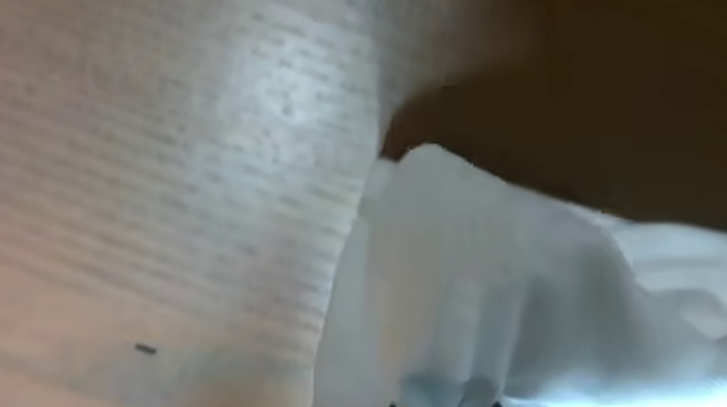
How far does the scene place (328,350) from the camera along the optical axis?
0.21 metres

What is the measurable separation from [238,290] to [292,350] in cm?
2.8

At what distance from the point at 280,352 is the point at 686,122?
0.460 ft

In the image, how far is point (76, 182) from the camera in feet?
0.62

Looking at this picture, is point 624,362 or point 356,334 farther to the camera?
point 356,334

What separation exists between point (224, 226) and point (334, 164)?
0.126 ft

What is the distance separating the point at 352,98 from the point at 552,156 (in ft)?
0.18

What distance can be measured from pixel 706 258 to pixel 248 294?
0.443 ft

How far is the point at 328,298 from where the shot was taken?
200mm

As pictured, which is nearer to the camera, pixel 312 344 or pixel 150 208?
pixel 150 208

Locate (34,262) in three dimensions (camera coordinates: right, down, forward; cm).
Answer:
(-9.6, 1.7, 20.5)

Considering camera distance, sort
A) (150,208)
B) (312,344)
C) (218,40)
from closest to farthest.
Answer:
(218,40) → (150,208) → (312,344)

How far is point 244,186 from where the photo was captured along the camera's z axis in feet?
0.60

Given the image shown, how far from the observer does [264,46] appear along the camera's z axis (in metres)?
0.16

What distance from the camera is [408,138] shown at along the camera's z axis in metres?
0.17

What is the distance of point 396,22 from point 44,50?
0.09 meters

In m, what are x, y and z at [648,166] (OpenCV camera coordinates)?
(0.076, -0.010, 0.165)

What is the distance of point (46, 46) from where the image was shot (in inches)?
6.61

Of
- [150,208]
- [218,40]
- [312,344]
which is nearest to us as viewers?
[218,40]

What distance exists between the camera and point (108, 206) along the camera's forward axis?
0.19m

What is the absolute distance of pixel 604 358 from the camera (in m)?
0.17

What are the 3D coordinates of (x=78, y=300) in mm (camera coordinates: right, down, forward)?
(-86, 30, 211)
